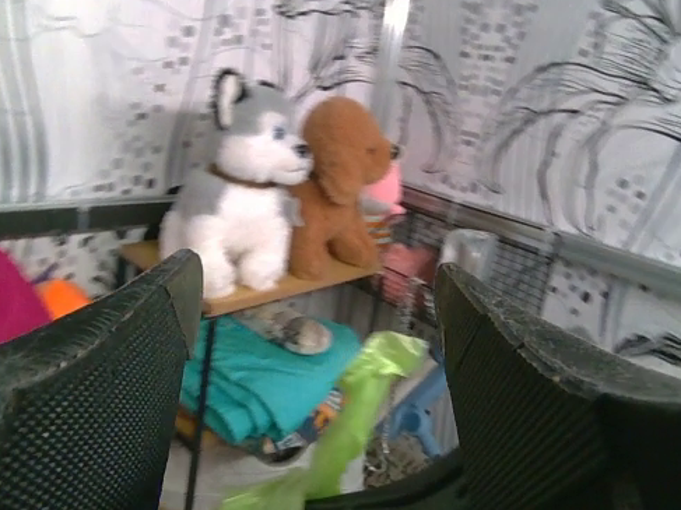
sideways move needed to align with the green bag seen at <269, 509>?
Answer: Left: 1.8 centimeters.
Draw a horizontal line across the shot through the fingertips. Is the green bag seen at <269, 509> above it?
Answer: No.
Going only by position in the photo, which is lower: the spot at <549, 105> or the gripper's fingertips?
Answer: The gripper's fingertips.
